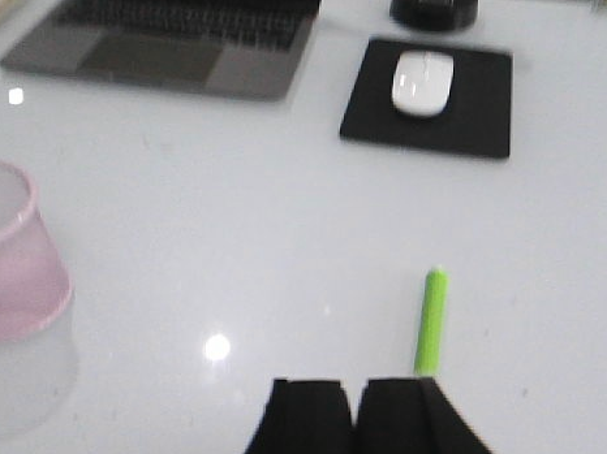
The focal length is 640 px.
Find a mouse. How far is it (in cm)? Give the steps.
Pixel: (421, 83)
Endpoints: (393, 77), (449, 88)
Span in pixels = √((449 - 393)² + (88 - 77)²) = 57 px
Real span ≈ 5.7 cm
Distance = focal length · real span / span in pixels = 640 · 5.7 / 57 = 64.0 cm
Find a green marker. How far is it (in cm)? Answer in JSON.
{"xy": [427, 359], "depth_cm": 44.3}
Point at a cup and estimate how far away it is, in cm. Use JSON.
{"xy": [1, 288], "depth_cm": 41.3}
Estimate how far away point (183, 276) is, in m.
0.49
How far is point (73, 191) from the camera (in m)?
0.55
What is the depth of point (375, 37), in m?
0.74
